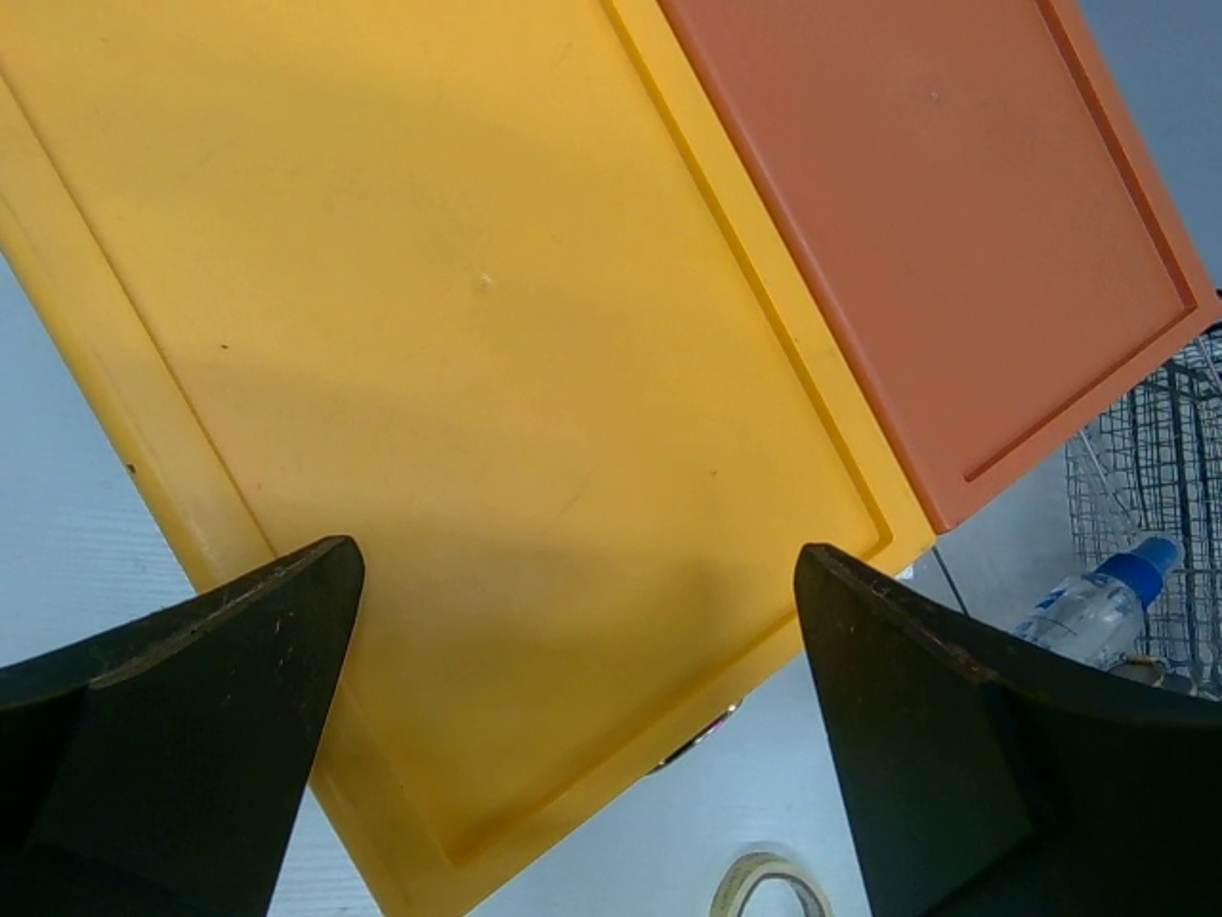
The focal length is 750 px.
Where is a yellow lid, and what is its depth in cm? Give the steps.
Position in the image: (430, 281)
Edges: (150, 502), (740, 165)
Size in the image = sqrt((740 - 150)^2 + (502 - 165)^2) = 679 px
Physical size: about 16.0 cm
Depth = focal length * physical size / size in the image = 750 * 16.0 / 679 = 17.7 cm
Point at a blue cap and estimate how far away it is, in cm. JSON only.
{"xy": [1142, 568], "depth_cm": 51.5}
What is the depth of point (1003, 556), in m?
0.518
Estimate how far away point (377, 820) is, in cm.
14.3
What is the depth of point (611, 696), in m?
0.165
